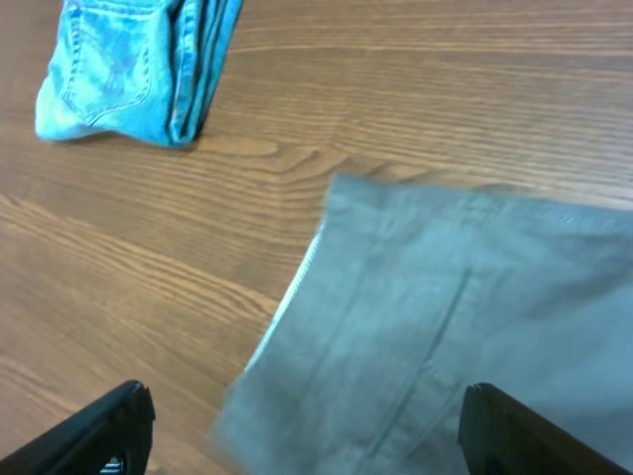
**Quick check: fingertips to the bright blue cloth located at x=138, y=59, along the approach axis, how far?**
374 mm

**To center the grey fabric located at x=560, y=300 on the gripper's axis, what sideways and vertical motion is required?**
138 mm right, 57 mm down

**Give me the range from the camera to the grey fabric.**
240 mm

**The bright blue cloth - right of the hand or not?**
nope

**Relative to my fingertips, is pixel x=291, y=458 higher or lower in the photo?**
lower

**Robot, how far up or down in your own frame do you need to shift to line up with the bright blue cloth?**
57 mm up

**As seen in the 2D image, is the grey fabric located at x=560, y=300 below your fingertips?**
nope

